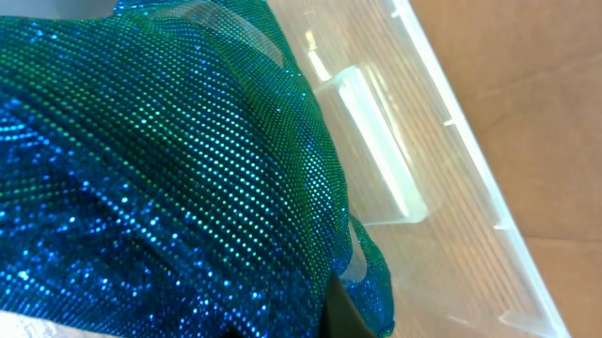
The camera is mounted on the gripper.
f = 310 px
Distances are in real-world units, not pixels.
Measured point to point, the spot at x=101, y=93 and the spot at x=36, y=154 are 2 cm apart.
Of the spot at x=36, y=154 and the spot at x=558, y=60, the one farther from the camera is the spot at x=558, y=60.
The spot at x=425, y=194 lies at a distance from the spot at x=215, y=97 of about 25 cm.
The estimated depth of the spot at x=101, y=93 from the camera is 7 cm.
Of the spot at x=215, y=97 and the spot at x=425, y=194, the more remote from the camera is the spot at x=425, y=194.
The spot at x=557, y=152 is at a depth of 24 cm.
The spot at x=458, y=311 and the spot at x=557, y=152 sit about 16 cm from each other.
